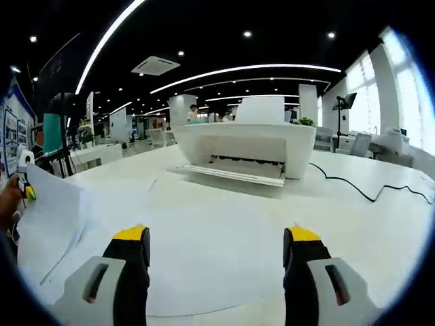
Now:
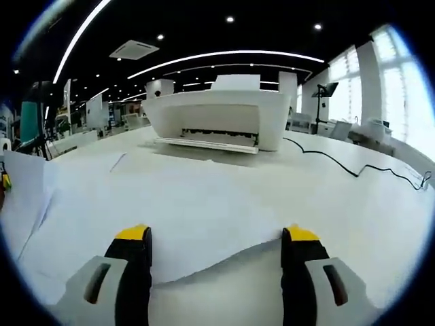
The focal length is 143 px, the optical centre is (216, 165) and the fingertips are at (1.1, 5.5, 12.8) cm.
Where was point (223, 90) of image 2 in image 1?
[251, 123]
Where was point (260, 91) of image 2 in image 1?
[288, 125]
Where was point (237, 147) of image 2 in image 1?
[266, 179]
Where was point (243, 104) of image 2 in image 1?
[272, 137]
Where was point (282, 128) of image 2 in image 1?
[307, 157]
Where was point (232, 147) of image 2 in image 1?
[261, 180]
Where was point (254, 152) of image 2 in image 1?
[282, 185]
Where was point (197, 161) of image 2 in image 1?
[228, 193]
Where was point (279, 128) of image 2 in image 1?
[304, 157]
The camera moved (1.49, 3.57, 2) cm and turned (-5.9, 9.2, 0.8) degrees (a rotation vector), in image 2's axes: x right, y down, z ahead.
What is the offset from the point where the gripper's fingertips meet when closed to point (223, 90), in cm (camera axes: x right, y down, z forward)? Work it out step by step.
Match in image 1: (251, 123)
Lens distortion: too large to triangulate
Depth ≈ 28.1 cm
Right of the camera ≈ 1.5 cm
Down from the camera ≈ -16.2 cm
From the fingertips = (right, down, depth) − fingertips = (1.5, -16.2, 28.1) − (1.1, 5.5, 12.8) = (0.4, -21.7, 15.3) cm
Would closing now pinch that exact spot? no
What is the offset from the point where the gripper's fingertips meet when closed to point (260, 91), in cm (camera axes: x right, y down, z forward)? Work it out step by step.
Match in image 1: (288, 125)
Lens distortion: too large to triangulate
Depth ≈ 25.3 cm
Right of the camera ≈ 8.9 cm
Down from the camera ≈ -15.0 cm
From the fingertips = (right, down, depth) − fingertips = (8.9, -15.0, 25.3) − (1.1, 5.5, 12.8) = (7.8, -20.5, 12.5) cm
Would closing now pinch that exact spot? no
